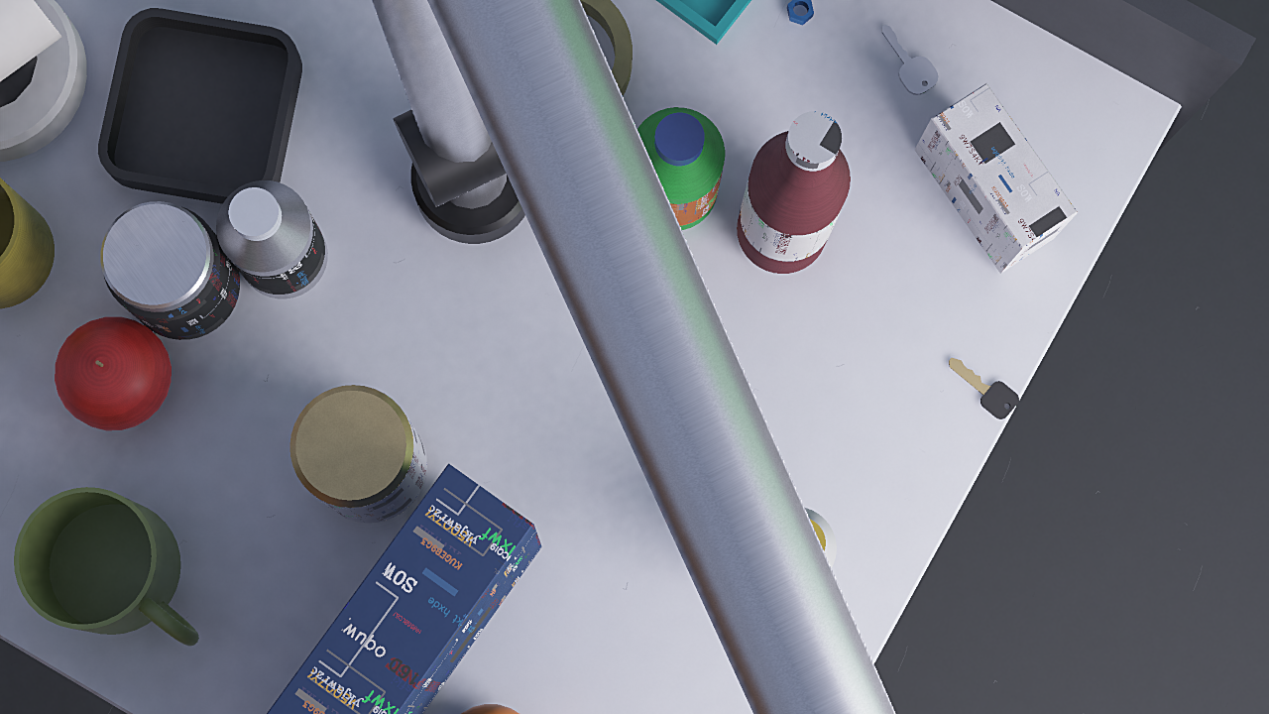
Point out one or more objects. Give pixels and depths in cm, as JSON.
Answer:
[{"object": "jar", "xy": [170, 270], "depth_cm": 134.3}, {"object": "mug", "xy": [100, 564], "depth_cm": 141.0}]

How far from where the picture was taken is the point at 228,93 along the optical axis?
1463mm

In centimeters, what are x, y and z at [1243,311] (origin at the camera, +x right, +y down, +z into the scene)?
(58.4, -4.3, 211.6)

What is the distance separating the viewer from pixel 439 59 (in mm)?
1171

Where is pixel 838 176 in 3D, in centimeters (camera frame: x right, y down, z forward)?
(11.9, -10.6, 129.3)

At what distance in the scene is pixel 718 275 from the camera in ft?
4.757

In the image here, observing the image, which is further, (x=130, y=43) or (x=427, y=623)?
(x=130, y=43)

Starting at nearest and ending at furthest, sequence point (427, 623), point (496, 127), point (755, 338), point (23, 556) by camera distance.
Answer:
point (496, 127) → point (427, 623) → point (23, 556) → point (755, 338)

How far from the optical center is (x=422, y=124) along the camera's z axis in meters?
1.271

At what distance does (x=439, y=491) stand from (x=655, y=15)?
1.301 feet

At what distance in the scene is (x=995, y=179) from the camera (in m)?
1.383

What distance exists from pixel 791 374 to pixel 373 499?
29.6 centimetres

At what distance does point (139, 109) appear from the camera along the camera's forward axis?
1.460m

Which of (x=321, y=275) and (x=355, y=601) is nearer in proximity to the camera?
(x=355, y=601)

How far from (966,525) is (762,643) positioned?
1.350 m

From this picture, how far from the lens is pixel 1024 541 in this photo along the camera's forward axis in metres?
2.077

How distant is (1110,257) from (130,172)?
1046 mm

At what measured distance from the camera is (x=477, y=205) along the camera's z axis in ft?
4.642
